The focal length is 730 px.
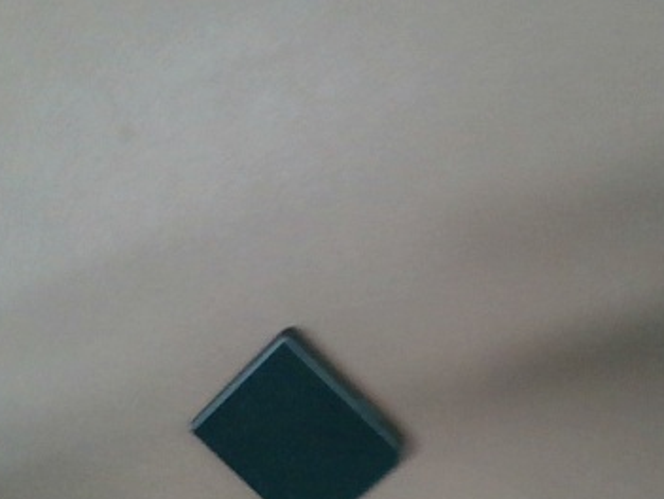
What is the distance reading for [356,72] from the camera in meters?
0.324

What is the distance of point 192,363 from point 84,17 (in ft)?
0.549

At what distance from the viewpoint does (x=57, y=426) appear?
38.5cm

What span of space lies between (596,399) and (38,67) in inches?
11.79

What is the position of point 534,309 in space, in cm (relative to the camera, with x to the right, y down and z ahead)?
(9.0, 2.7, 32.5)

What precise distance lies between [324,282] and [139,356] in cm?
10.5

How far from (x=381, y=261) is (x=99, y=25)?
166 mm

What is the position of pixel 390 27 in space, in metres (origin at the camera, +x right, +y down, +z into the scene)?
(0.025, -0.092, 0.318)

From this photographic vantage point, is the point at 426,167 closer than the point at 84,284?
Yes

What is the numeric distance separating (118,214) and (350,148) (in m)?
0.118

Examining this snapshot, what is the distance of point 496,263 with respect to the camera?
325mm

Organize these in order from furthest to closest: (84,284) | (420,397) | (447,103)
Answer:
1. (84,284)
2. (420,397)
3. (447,103)

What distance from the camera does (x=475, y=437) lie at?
0.340 m

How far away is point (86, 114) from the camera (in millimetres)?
351

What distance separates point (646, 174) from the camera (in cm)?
30.7

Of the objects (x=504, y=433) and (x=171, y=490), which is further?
(x=171, y=490)

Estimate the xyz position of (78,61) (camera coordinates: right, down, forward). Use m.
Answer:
(-0.116, -0.086, 0.348)

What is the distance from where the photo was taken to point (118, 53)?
343 millimetres

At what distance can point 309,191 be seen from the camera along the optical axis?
33.8 centimetres

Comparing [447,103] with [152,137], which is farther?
[152,137]

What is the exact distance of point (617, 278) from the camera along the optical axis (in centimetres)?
31.6

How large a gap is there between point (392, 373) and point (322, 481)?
0.064m

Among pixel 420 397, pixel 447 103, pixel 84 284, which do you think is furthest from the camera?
pixel 84 284
